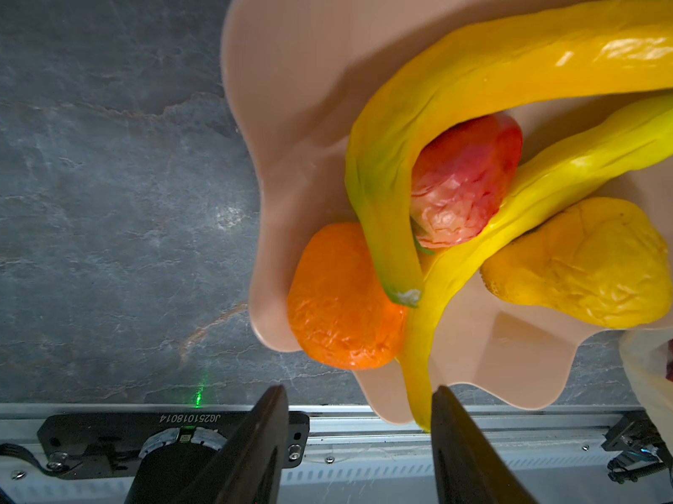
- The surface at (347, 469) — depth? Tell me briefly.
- Relative to the camera, the surface at (347, 469) sits at a depth of 31.9 centimetres.
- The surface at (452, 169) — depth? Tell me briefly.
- Relative to the camera, the surface at (452, 169) sits at a depth of 11.3 centimetres.
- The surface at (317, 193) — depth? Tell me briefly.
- Relative to the camera, the surface at (317, 193) sits at a depth of 12.3 centimetres.
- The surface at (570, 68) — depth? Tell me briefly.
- Relative to the camera, the surface at (570, 68) sits at a depth of 10.1 centimetres.
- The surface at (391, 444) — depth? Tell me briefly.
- Relative to the camera, the surface at (391, 444) sits at a depth of 30.7 centimetres.
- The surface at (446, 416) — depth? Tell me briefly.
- Relative to the camera, the surface at (446, 416) sits at a depth of 7.9 centimetres.
